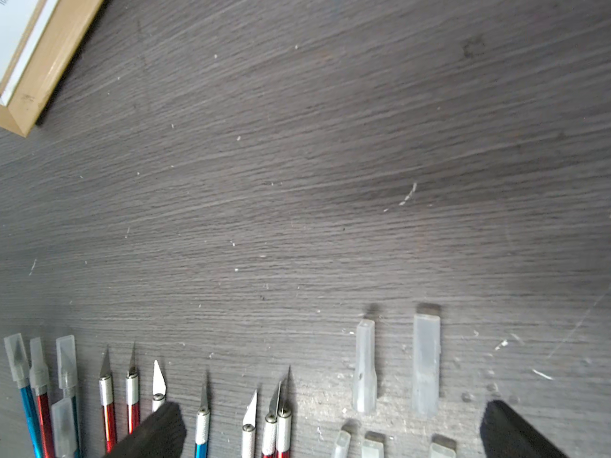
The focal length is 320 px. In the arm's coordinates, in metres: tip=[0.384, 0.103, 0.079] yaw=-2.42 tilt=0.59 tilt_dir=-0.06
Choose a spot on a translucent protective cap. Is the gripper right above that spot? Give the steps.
Translucent protective cap: pixel (365, 371)
Going straight down, the gripper lands at: (400, 339)
Error right in the image ≈ -0.016 m
Error up in the image ≈ -0.017 m
Image right, in the arm's axes = (cos(yaw), sin(yaw)) = (cos(-2.42), sin(-2.42)) = (-0.751, -0.661)
Image up, in the arm's axes = (-sin(yaw), cos(yaw)) = (0.661, -0.751)
Move = error right · image right + error up · image up = -0.016 · (-0.751, -0.661) + (-0.017) · (0.661, -0.751) = (0.001, 0.023) m
New position = tip + move = (0.384, 0.103) + (0.001, 0.023) = (0.385, 0.126) m
Distance to move = √(0.001² + 0.023²) = 0.023 m
Lined up (within 0.02 m)? 0.023 ≥ 0.02, so no
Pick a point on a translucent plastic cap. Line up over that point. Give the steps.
Translucent plastic cap: pixel (62, 409)
Going straight down, the gripper lands at: (400, 339)
Error right in the image ≈ -0.295 m
Error up in the image ≈ -0.102 m
Image right, in the arm's axes = (cos(yaw), sin(yaw)) = (cos(-2.42), sin(-2.42)) = (-0.751, -0.661)
Image up, in the arm's axes = (-sin(yaw), cos(yaw)) = (0.661, -0.751)
Move = error right · image right + error up · image up = -0.295 · (-0.751, -0.661) + (-0.102) · (0.661, -0.751) = (0.154, 0.272) m
New position = tip + move = (0.384, 0.103) + (0.154, 0.272) = (0.538, 0.375) m
Distance to move = √(0.154² + 0.272²) = 0.313 m
Already lined up (within 0.02 m)? 0.313 ≥ 0.02, so no
